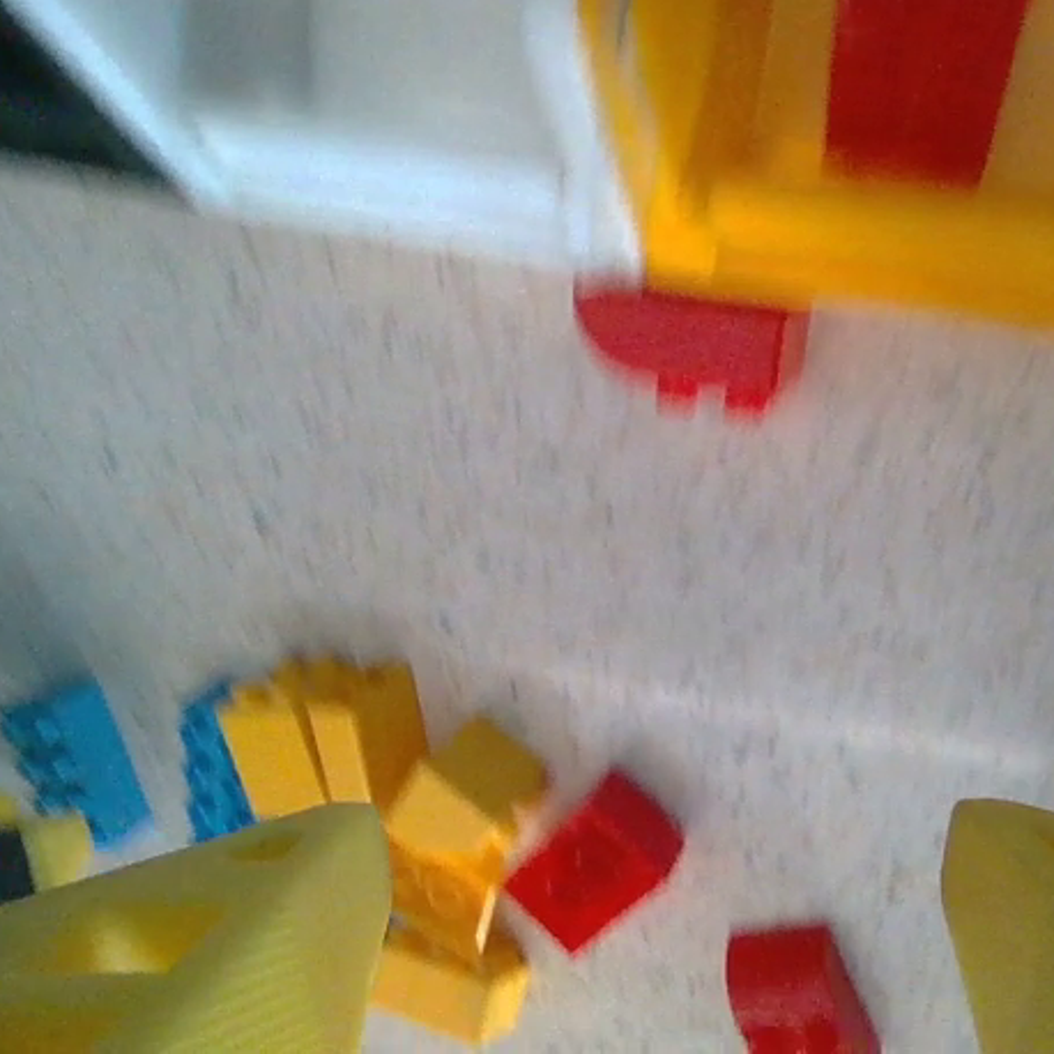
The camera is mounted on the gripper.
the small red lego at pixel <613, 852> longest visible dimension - 5.0cm
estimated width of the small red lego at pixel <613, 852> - 3.0cm
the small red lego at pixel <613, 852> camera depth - 25.2cm
